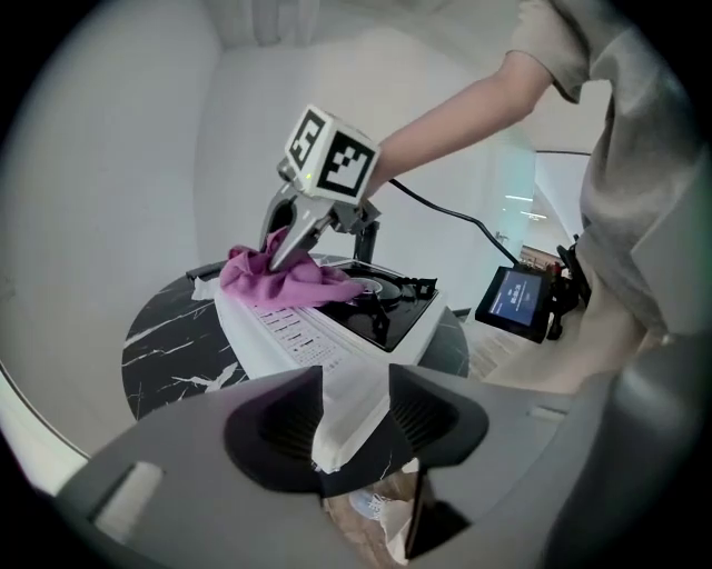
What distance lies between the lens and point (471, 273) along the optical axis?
1591mm

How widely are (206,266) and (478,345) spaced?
2.110 m

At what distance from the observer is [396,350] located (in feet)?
0.500

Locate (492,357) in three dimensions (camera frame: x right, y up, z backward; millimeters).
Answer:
(1310, -707, -1280)

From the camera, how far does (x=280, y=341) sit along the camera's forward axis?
140mm

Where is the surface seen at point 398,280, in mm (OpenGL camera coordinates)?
(78, 7, -300)

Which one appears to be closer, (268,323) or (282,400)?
(282,400)

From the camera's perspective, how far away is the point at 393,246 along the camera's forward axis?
1.168 meters

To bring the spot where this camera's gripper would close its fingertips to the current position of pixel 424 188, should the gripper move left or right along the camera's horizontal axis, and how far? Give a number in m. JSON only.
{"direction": "right", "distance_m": 0.469}

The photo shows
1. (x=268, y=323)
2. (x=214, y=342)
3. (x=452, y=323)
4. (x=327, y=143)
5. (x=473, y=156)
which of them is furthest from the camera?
(x=473, y=156)

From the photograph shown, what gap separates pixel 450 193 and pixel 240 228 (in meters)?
1.465

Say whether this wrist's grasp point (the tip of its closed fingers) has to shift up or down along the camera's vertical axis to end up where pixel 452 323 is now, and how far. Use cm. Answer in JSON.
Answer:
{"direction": "down", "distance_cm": 4.1}

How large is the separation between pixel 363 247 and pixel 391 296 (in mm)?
363

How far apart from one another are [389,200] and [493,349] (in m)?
1.748

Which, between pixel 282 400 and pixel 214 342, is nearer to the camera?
pixel 282 400

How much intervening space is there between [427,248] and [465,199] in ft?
1.814

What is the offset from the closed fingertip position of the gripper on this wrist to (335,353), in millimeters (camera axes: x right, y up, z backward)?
(-26, -7, -28)

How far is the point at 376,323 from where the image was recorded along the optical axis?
0.189 meters

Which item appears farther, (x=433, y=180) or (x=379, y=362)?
(x=433, y=180)

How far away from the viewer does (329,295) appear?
0.197 meters

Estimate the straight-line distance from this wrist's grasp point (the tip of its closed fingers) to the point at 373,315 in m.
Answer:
0.098

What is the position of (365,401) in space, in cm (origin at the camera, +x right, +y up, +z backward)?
(0.6, -8.1, -10.1)

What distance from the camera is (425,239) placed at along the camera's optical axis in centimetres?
122.3

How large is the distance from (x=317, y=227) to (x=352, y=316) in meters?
0.114

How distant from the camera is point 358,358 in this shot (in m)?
0.137

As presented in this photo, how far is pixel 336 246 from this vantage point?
103.3 cm

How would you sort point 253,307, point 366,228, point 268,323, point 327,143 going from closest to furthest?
point 327,143
point 268,323
point 253,307
point 366,228
